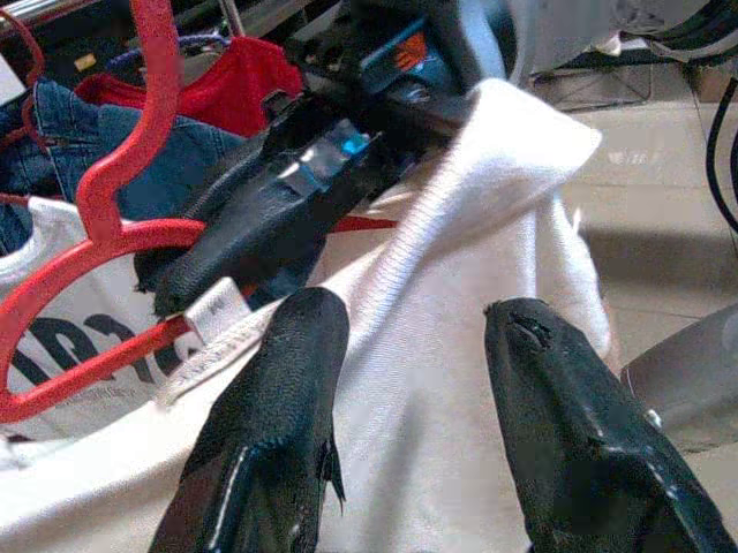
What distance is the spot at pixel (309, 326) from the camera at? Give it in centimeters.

8.2 cm

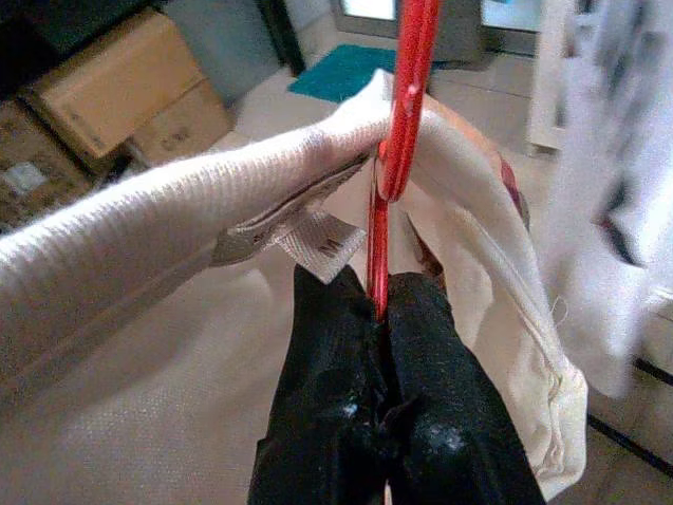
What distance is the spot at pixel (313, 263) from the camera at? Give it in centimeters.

7.8 cm

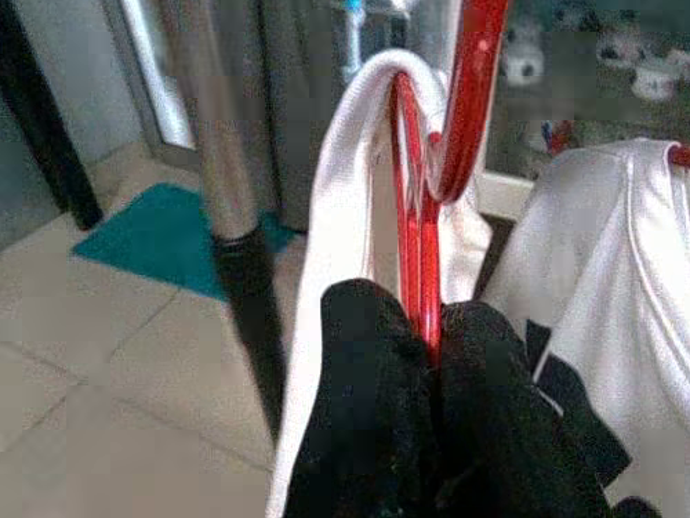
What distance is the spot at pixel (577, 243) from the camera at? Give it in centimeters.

27.9 cm

